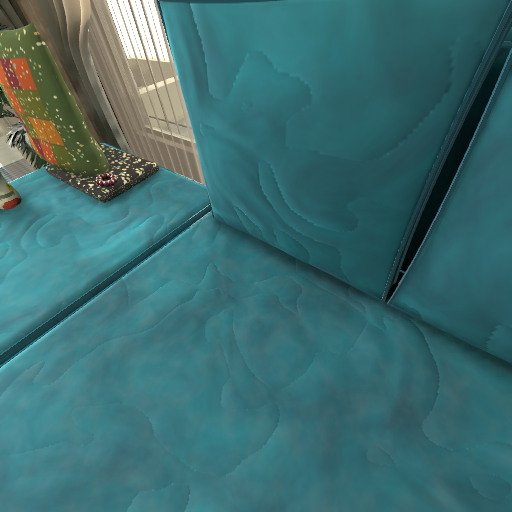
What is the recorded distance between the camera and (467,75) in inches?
12.94

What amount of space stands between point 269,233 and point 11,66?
110.8cm

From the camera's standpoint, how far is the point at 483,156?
1.184ft

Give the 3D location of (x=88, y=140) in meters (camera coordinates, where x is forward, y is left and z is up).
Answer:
(1.093, 0.674, 0.465)

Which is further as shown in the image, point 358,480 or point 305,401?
point 305,401

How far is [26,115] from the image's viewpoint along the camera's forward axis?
3.613 feet

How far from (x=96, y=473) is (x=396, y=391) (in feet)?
1.912

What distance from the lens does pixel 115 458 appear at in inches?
19.87

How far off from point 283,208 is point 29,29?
998 millimetres

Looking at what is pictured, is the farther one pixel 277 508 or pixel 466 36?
pixel 277 508

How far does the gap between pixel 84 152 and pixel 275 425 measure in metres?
1.196

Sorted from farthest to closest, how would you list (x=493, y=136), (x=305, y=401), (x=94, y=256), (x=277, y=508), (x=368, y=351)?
1. (x=94, y=256)
2. (x=368, y=351)
3. (x=305, y=401)
4. (x=277, y=508)
5. (x=493, y=136)

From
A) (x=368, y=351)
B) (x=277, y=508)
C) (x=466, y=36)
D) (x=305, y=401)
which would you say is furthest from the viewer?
(x=368, y=351)

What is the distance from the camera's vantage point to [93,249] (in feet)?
2.999

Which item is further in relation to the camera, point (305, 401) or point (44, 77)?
point (44, 77)

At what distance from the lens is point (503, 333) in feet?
1.544

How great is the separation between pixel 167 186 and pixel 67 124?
1.357ft

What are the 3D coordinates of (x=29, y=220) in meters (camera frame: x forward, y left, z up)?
(1.067, 0.890, 0.139)

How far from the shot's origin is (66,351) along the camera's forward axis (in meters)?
0.664

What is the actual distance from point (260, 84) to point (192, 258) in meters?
0.523

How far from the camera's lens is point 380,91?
0.377m

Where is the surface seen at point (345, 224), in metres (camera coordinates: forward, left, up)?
(0.544, -0.179, 0.063)

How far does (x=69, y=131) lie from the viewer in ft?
3.429
